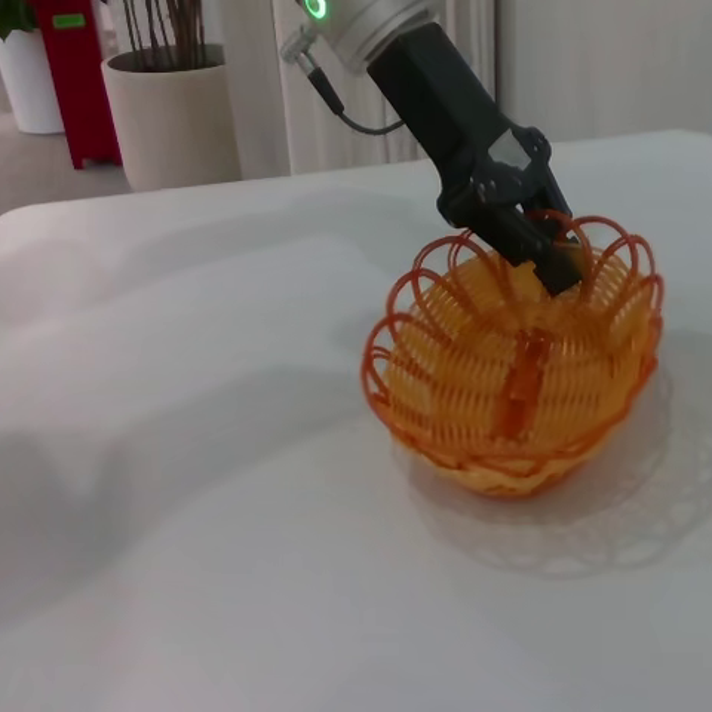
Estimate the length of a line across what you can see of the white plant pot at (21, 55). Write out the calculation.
Actual size ≈ 27.9 cm
Edges: (14, 31), (39, 132)
Apparent size = √((39 − 14)² + (132 − 31)²) = 104 px
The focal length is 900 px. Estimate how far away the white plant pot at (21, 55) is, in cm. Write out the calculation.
Distance from the camera = focal length × actual size ÷ apparent size = 900 × 27.9 ÷ 104 = 241.4 cm
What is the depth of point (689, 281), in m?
0.534
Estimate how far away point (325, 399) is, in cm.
43.1
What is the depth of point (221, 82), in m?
1.939
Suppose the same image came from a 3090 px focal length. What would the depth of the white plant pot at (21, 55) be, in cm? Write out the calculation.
Distance from the camera = focal length × actual size ÷ apparent size = 3090 × 27.9 ÷ 104 = 829.0 cm
